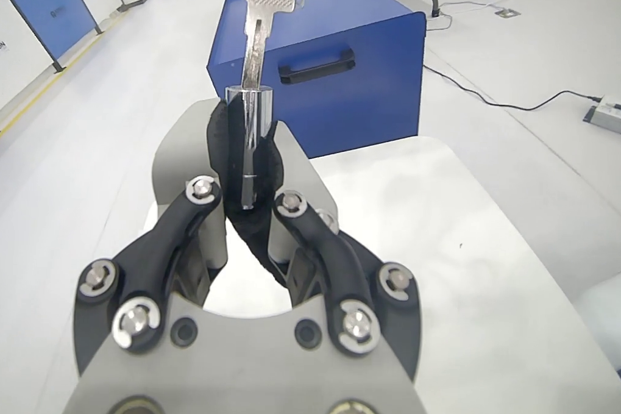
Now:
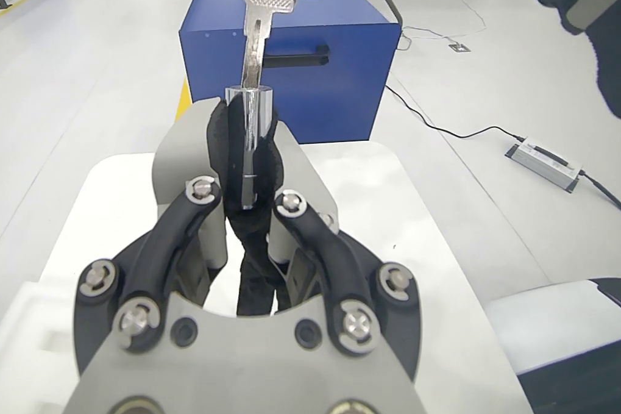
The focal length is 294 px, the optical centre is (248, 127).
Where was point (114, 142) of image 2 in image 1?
hidden
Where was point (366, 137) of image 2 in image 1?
[414, 132]
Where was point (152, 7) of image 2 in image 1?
[185, 42]
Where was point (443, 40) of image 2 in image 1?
[487, 9]
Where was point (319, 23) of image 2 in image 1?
[338, 29]
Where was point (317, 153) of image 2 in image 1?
[363, 158]
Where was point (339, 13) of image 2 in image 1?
[358, 14]
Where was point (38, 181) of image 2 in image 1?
[110, 221]
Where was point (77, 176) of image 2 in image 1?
[142, 212]
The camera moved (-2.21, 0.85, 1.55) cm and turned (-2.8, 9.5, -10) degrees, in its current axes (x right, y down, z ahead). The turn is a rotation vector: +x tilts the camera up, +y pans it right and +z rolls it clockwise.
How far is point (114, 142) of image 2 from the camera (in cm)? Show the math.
Match in image 1: hidden, so can't triangulate
Depth ≈ 153.0 cm
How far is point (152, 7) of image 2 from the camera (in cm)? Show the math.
Match in image 1: (185, 42)
Lens distortion: small
Corrected for the turn = (185, 42) rotated by (2.8, -9.5, 10) degrees = (149, 7)
Disparity in x = 149 - 152 = -3 px, too small to triangulate
Depth ≈ 306.5 cm
